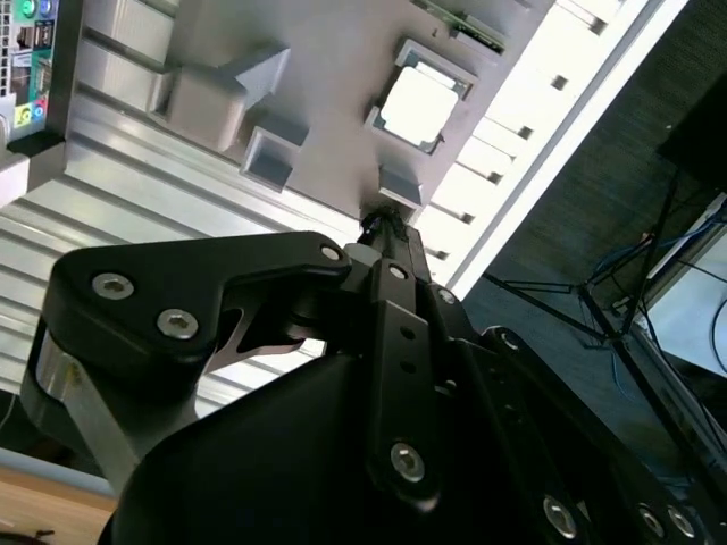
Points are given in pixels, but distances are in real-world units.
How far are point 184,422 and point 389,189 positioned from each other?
0.261m

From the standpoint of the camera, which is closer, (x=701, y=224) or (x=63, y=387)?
(x=63, y=387)

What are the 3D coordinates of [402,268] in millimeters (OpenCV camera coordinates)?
(11, 0, 128)

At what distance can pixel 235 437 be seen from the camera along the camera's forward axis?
0.064m

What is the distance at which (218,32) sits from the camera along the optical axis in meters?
0.302

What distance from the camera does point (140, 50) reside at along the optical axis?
1.030 feet

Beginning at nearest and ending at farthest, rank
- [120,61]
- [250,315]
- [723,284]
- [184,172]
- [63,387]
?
[63,387]
[250,315]
[120,61]
[184,172]
[723,284]

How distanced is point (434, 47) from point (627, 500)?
291 mm

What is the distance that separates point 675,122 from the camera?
111.3cm

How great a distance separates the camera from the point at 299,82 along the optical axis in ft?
1.036

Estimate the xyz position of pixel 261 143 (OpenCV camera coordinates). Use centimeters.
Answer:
(-7.2, -9.0, 32.2)

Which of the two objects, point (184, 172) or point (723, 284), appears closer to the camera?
point (184, 172)

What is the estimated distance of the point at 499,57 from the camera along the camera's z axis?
281 mm

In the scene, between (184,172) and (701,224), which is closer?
(184,172)

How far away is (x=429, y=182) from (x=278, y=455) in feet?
1.013

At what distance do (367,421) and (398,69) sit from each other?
289 mm

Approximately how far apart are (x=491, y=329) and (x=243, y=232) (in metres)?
0.303

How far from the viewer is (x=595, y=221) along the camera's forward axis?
4.165ft

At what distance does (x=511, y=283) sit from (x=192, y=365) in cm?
138.9

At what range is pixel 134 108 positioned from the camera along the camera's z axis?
0.336 meters

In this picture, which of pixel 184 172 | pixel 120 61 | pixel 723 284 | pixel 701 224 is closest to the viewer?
pixel 120 61

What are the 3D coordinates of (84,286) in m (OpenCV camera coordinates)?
(-0.045, 0.003, 0.073)

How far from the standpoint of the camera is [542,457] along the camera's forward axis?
7.7cm
